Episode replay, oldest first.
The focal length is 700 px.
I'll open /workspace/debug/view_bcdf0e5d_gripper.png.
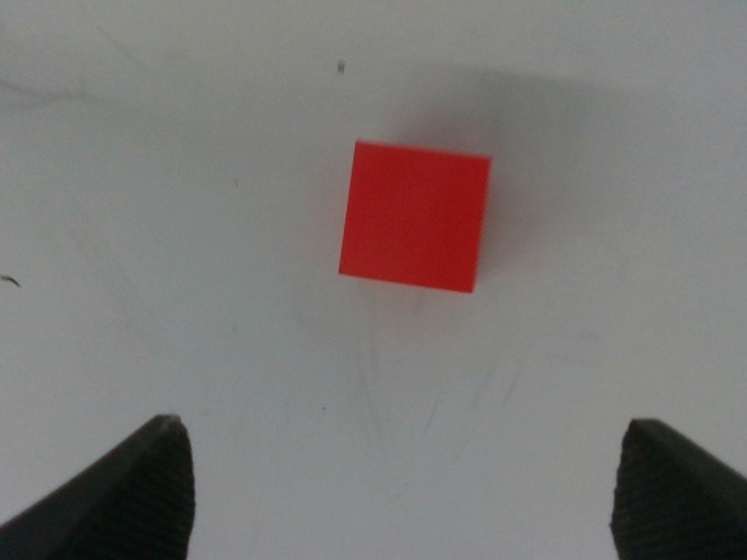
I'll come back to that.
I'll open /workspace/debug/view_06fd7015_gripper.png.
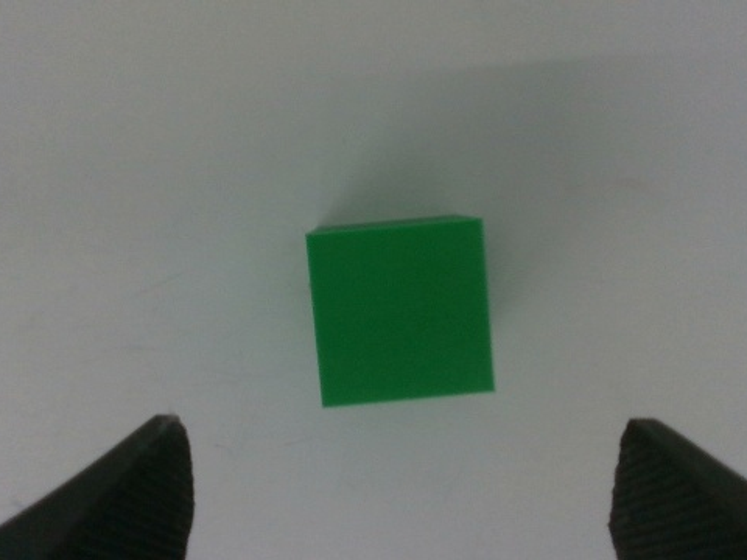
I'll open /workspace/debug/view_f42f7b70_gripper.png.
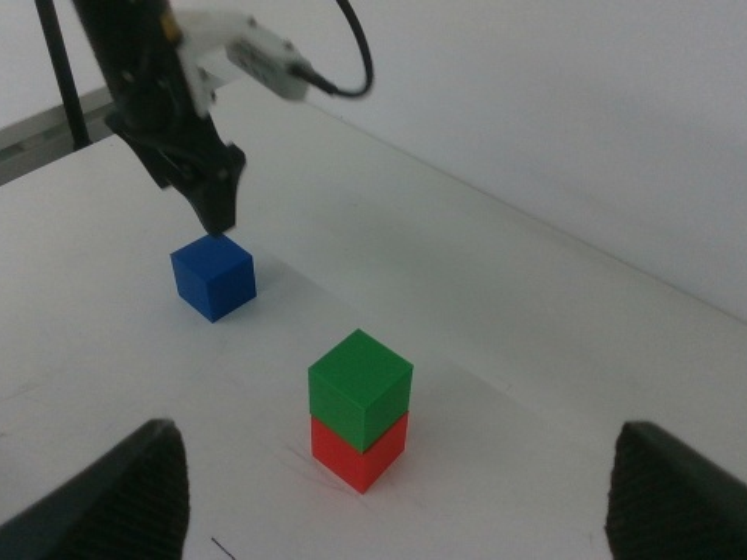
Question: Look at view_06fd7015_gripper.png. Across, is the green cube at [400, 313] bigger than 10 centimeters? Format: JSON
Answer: {"answer": false}

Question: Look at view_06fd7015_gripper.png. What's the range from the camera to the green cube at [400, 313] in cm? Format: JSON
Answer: {"answer_cm": 19.6}

